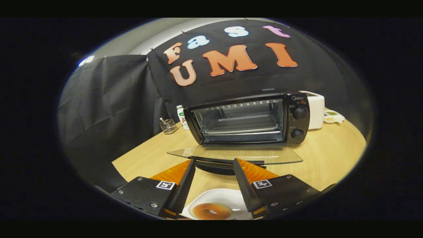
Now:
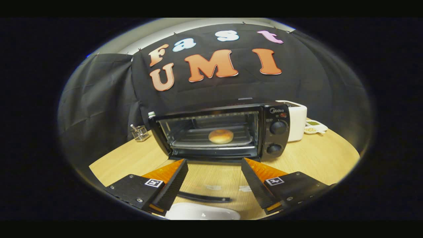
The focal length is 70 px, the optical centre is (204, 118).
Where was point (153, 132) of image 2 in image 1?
[189, 121]
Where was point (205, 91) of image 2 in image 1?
[228, 84]
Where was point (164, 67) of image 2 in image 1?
[183, 64]
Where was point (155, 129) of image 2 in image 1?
[190, 118]
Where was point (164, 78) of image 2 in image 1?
[185, 74]
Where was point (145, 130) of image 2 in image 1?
[173, 123]
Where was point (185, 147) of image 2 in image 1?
[218, 133]
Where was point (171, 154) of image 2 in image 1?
[203, 142]
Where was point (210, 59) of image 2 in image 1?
[227, 54]
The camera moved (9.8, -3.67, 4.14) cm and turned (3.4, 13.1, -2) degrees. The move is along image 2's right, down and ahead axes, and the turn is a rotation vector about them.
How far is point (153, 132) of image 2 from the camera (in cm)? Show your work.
Match in image 1: (189, 121)
Lens distortion: too large to triangulate
Estimated depth ≈ 30.9 cm
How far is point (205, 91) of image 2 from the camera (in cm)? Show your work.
Match in image 1: (228, 84)
Lens distortion: too large to triangulate
Estimated depth ≈ 70.4 cm
